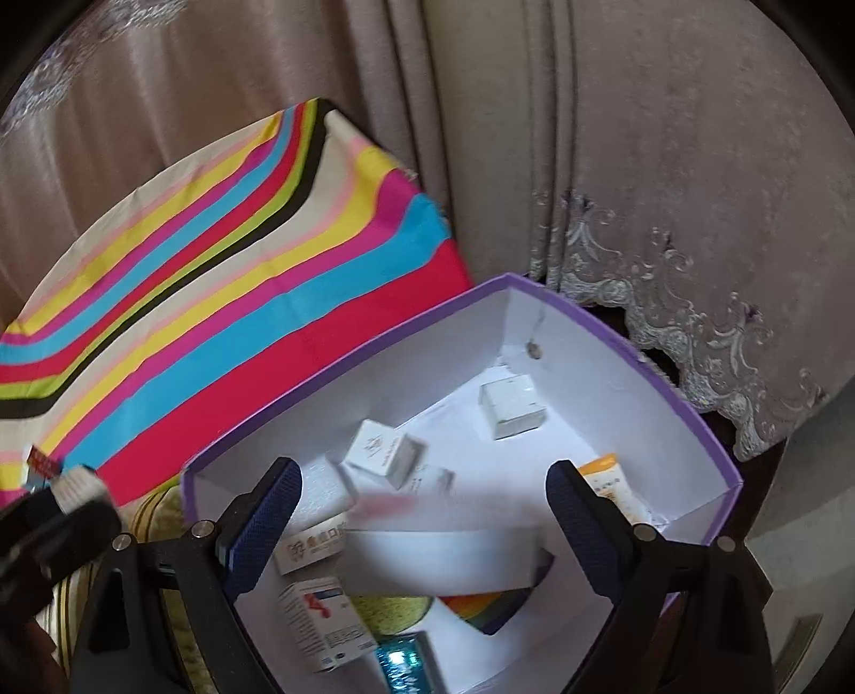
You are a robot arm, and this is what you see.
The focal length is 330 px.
Quick one: is the white carton located at (381, 451) under 2.1 cm wide? Yes or no? no
Which is farther away in this picture, the striped cloth located at (283, 244) or the small white cube box located at (512, 408)? the striped cloth
Judging from the image, how far is the small white cube box located at (512, 408) from the white carton located at (381, 451)? 11.2 cm
